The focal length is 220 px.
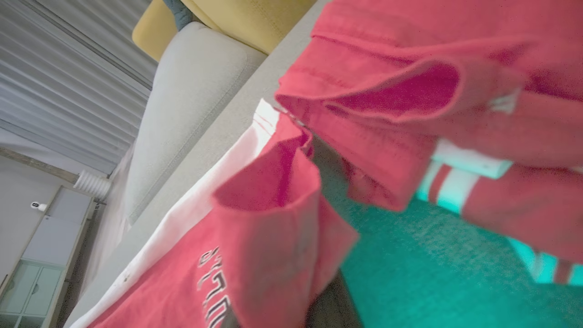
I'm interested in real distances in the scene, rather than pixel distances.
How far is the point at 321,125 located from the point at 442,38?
5.6 cm

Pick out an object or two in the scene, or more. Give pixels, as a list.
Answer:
- garment (273, 228)

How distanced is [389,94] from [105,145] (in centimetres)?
428.2

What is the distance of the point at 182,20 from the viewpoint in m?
1.795

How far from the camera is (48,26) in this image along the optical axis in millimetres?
2345

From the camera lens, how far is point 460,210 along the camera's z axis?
0.251ft

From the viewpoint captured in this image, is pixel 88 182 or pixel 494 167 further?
pixel 88 182

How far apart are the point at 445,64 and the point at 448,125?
0.019 metres

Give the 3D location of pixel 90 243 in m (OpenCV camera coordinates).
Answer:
(-2.143, 0.652, 2.320)

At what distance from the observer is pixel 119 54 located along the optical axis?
9.044ft

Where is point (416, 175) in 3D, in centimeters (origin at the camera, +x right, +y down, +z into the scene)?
(4.6, -0.3, 8.3)

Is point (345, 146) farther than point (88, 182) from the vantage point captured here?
No

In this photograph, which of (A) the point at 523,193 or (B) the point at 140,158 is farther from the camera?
(B) the point at 140,158

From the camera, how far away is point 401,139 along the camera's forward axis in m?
0.086

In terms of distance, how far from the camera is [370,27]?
0.093 m

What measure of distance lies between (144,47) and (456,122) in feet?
9.566

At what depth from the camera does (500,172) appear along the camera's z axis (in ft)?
0.217

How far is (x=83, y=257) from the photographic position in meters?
2.285
